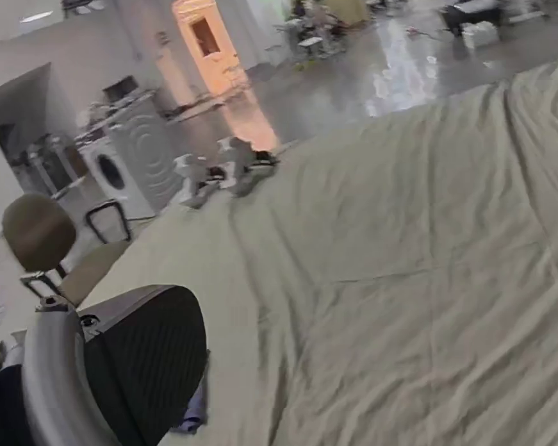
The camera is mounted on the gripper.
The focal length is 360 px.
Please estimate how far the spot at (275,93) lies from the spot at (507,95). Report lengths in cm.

Roughly 471.1 cm in a straight line.

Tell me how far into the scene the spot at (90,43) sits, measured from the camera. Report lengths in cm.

Its depth is about 649.4 cm.

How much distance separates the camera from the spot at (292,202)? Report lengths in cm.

Looks like 102.7 cm.

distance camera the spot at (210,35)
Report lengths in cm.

Roughly 716.3 cm from the viewpoint.

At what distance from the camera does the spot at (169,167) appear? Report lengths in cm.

310.1 cm.

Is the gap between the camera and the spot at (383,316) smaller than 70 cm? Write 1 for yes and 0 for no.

1

